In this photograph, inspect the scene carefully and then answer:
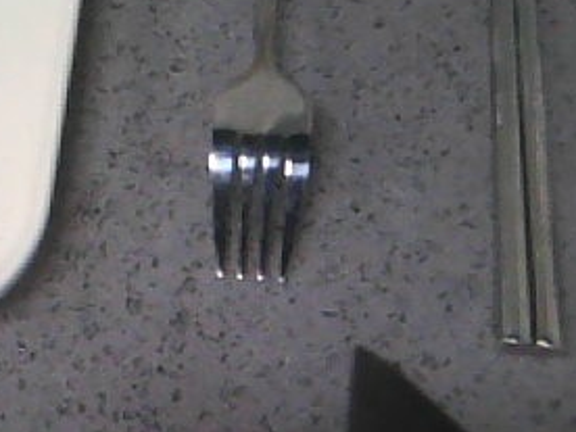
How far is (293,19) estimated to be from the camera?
10.83 inches

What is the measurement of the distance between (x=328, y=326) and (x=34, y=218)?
7.2 centimetres

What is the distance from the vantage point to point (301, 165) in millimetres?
248

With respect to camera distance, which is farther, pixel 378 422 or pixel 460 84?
pixel 460 84

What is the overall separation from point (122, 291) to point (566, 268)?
0.104 meters

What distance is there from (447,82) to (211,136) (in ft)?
0.206

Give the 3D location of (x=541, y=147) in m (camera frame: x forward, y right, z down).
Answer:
(0.265, 0.062, -0.017)

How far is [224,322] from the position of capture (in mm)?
238

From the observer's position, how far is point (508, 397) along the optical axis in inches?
9.39

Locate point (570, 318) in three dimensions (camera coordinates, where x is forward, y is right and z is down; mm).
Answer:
(248, 64, 23)

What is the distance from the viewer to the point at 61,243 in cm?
24.1

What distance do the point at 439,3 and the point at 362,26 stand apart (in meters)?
0.022

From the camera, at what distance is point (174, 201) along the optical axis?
24.9 centimetres

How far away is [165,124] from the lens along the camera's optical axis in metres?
0.258

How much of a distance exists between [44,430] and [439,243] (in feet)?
0.335

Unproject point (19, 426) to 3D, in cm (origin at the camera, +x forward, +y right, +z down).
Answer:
(22.3, -5.9, 4.7)

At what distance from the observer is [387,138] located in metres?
0.263

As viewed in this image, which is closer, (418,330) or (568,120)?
(418,330)

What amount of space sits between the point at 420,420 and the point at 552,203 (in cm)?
16.5

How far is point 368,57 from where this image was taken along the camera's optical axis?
0.272 m

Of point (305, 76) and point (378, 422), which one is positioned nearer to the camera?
point (378, 422)

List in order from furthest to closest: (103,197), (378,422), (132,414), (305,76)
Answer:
(305,76) → (103,197) → (132,414) → (378,422)

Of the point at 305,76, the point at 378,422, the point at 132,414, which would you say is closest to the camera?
the point at 378,422
